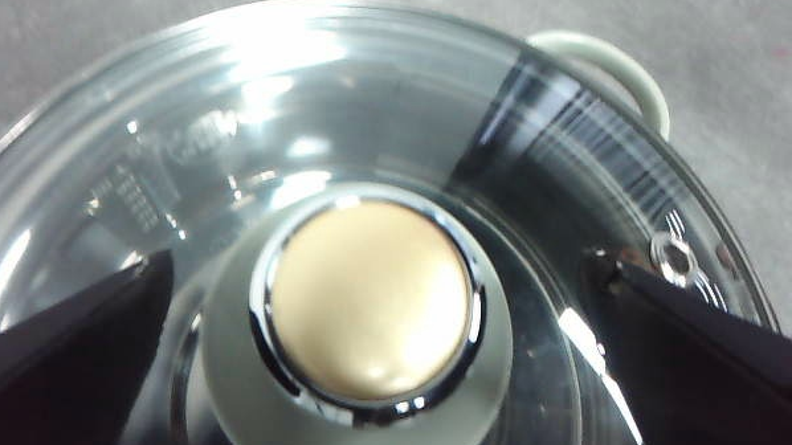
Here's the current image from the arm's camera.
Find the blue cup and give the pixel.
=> This image doesn't seem to have a blue cup in it.
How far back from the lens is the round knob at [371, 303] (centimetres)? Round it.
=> It's roughly 12 centimetres from the lens.
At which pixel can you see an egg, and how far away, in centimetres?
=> The camera can't see the egg from here.
